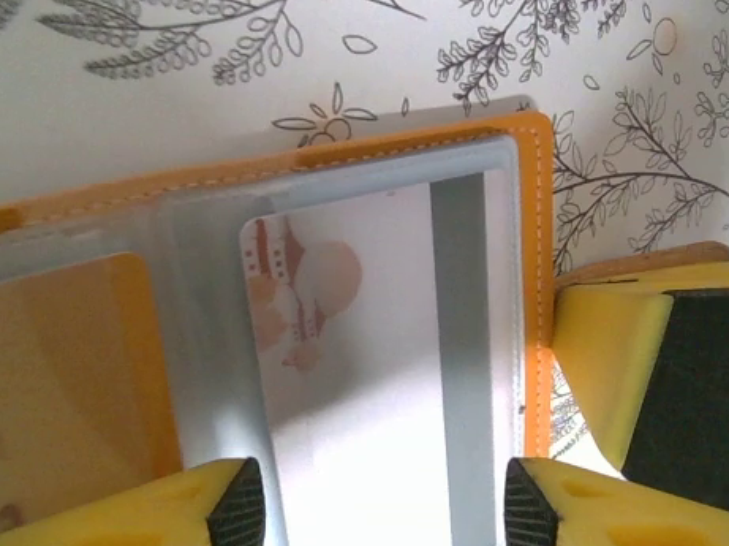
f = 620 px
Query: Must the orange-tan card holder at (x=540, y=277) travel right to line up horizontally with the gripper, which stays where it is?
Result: No
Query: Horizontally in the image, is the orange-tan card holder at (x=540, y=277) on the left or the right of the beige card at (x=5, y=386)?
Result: Right
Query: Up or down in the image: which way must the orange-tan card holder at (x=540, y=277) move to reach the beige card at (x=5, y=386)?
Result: Down
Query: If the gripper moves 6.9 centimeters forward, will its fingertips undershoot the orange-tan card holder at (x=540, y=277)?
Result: No
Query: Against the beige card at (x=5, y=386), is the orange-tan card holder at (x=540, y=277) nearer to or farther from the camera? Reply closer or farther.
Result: Farther
